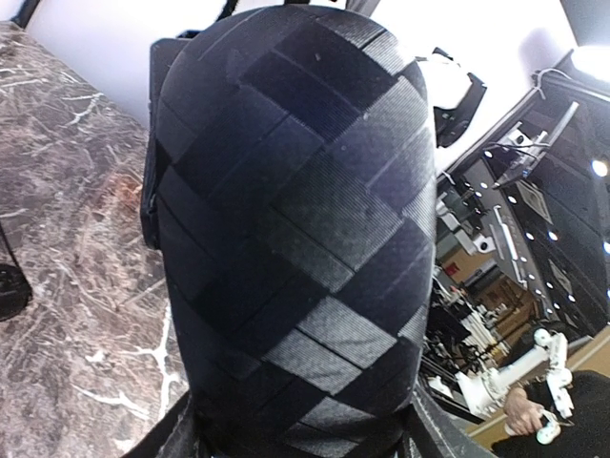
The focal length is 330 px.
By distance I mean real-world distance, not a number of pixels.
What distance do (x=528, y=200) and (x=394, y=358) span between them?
534.2 cm

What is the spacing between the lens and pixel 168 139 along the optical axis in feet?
0.195

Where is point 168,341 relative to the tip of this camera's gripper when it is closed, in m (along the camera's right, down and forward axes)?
(-0.136, 0.061, 0.216)

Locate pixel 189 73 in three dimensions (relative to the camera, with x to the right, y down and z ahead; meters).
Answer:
(-0.021, -0.030, 0.056)

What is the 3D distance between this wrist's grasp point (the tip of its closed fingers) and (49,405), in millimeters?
217

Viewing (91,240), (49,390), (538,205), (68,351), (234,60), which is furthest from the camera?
(538,205)

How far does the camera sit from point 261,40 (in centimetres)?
5.4

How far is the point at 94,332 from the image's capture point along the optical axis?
0.248 meters

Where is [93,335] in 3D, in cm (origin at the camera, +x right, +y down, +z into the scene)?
(-18.2, 9.4, 24.4)

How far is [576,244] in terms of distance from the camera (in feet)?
10.101

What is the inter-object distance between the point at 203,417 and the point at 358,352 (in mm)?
44

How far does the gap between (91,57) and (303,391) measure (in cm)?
76.8

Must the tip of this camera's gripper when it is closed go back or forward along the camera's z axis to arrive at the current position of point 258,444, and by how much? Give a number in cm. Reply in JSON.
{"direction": "back", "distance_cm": 2.4}

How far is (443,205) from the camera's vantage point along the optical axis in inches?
29.93

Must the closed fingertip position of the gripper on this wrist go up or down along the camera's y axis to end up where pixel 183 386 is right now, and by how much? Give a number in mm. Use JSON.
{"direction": "down", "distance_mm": 99}

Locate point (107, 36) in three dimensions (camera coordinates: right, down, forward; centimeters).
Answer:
(-40.0, -40.7, 52.6)

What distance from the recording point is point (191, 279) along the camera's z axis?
6.3 centimetres

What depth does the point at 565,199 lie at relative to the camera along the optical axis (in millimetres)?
2967

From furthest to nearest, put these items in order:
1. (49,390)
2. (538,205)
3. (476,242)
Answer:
(538,205)
(476,242)
(49,390)

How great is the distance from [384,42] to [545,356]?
3.475 ft

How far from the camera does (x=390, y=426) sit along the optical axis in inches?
2.80

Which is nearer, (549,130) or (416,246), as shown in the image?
(416,246)

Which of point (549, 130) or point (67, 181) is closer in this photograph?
point (67, 181)

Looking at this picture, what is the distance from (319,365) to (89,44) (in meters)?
0.774

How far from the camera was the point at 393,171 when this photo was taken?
5.8 cm

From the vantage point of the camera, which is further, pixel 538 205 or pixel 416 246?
pixel 538 205

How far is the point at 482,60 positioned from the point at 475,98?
337 mm
